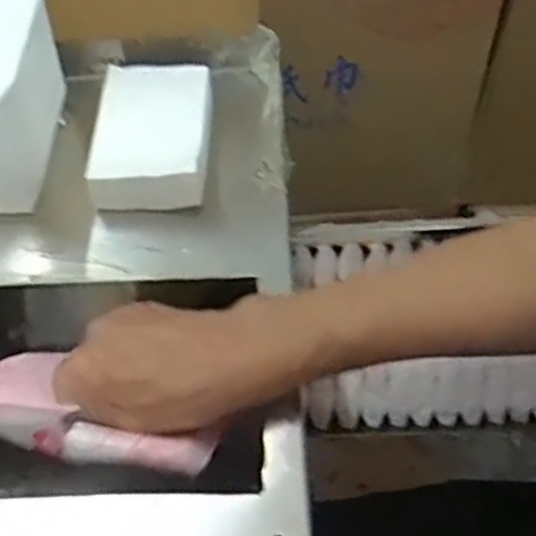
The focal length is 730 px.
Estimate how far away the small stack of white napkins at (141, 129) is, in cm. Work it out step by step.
Edges: (148, 65), (148, 212)
Physical size ≈ 9.4 cm
Apparent size = 212 − 65 = 147 px
Depth = focal length × physical size ÷ apparent size = 730 × 9.4 ÷ 147 = 46.7 cm
